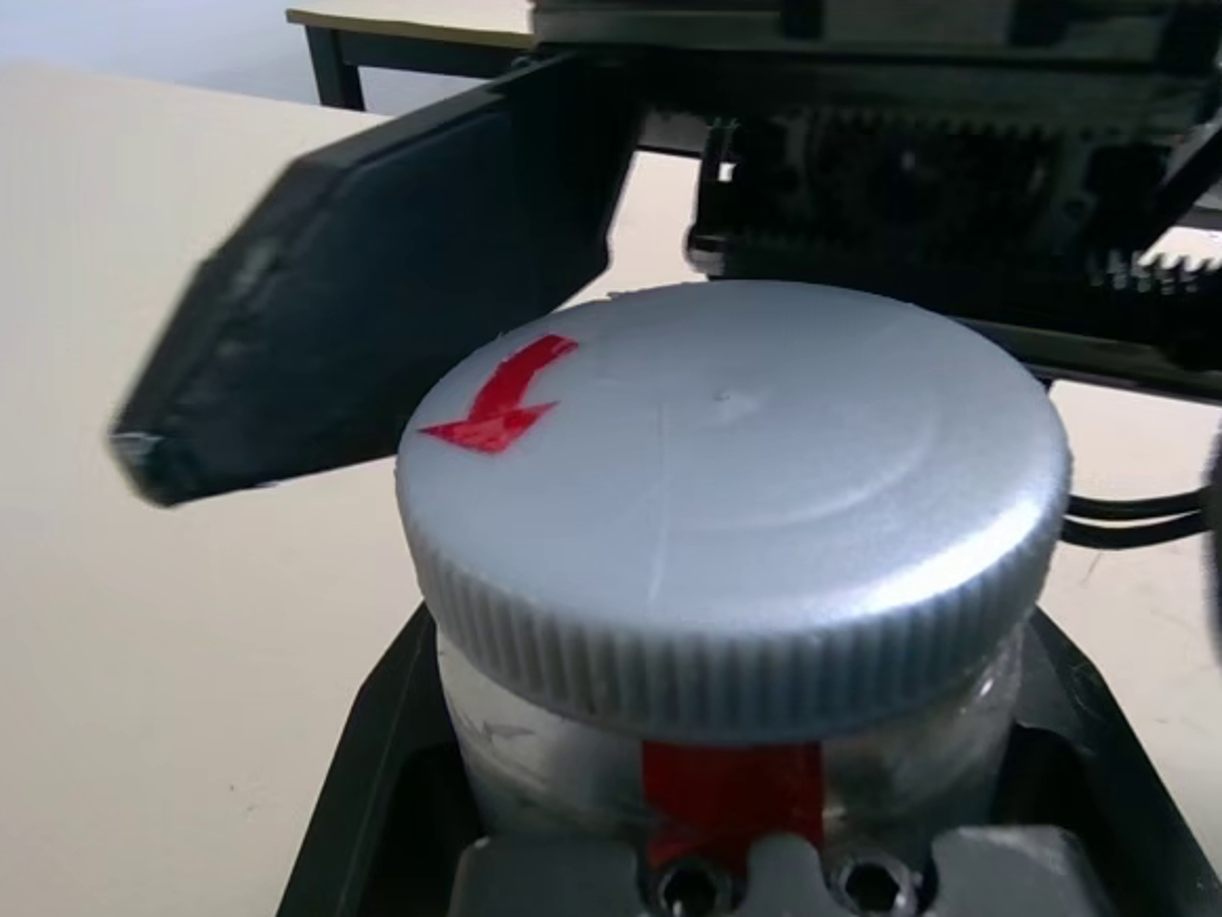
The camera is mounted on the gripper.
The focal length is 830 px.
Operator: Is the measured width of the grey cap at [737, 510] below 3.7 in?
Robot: yes
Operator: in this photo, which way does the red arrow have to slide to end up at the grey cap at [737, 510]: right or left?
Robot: right
